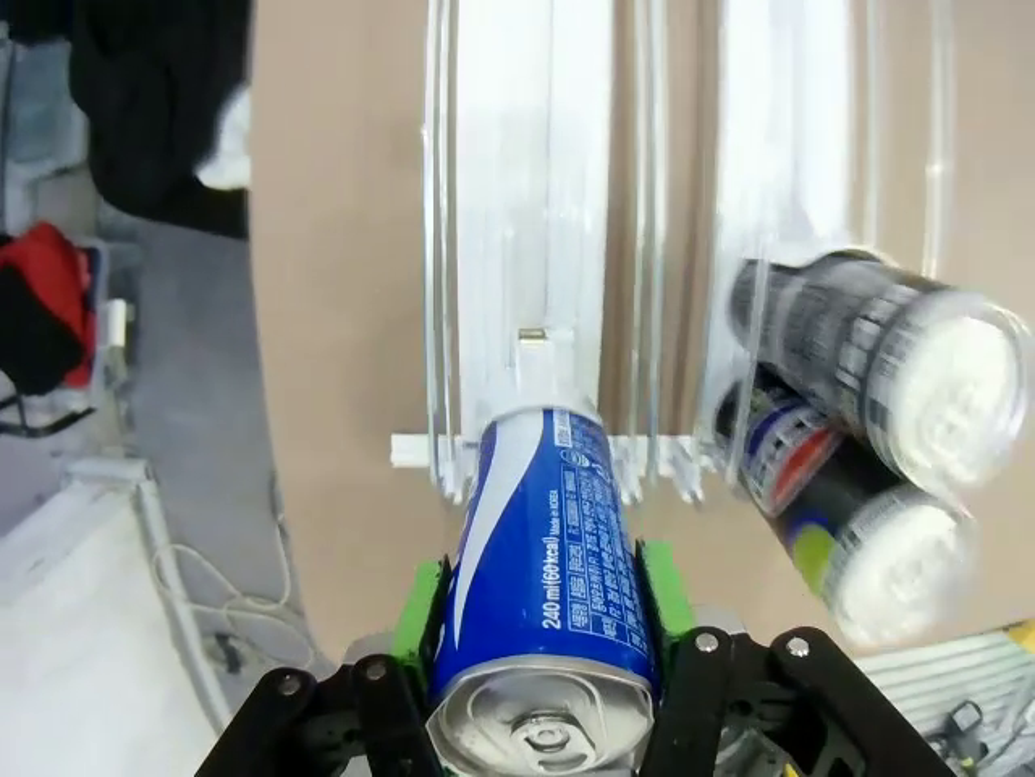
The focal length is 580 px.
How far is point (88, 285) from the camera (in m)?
0.98
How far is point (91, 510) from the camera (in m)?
1.19
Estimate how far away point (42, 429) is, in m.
1.08
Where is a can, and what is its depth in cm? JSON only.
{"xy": [544, 679], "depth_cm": 10.1}
